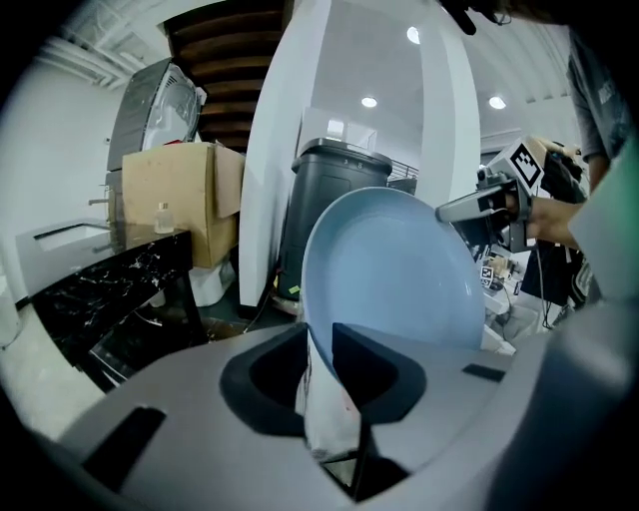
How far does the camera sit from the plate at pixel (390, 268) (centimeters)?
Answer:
16.2
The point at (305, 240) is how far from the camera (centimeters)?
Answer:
79.1
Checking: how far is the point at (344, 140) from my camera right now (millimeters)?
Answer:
1538
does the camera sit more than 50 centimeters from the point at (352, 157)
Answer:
Yes.
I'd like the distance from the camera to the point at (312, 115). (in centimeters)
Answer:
140.3
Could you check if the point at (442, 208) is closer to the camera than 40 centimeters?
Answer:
Yes.
